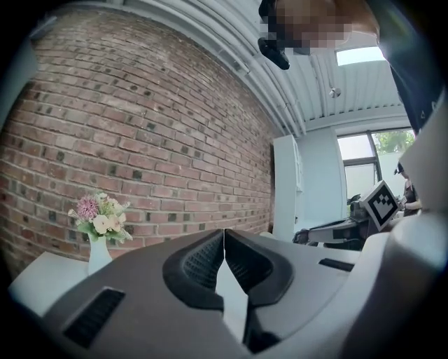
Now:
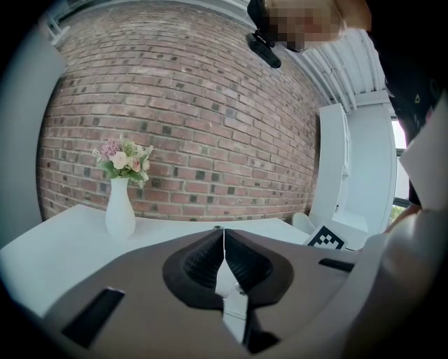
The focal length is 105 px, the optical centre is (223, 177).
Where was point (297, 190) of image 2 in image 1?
[258, 213]
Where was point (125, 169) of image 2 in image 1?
[107, 231]
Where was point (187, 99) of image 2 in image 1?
[157, 142]
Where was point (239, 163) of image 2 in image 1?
[207, 200]
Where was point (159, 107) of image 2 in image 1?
[129, 149]
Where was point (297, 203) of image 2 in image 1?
[261, 224]
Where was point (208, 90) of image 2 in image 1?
[178, 132]
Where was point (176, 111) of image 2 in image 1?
[147, 154]
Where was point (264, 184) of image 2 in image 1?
[231, 215]
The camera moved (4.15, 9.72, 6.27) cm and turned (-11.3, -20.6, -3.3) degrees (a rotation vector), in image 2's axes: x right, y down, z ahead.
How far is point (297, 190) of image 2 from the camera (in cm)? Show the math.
Same point in image 1: (258, 213)
Lens distortion: too large to triangulate
Depth by eye: about 86.4 cm
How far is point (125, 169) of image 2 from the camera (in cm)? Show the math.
Same point in image 1: (107, 231)
Lens distortion: too large to triangulate
Depth by eye: about 22.4 cm
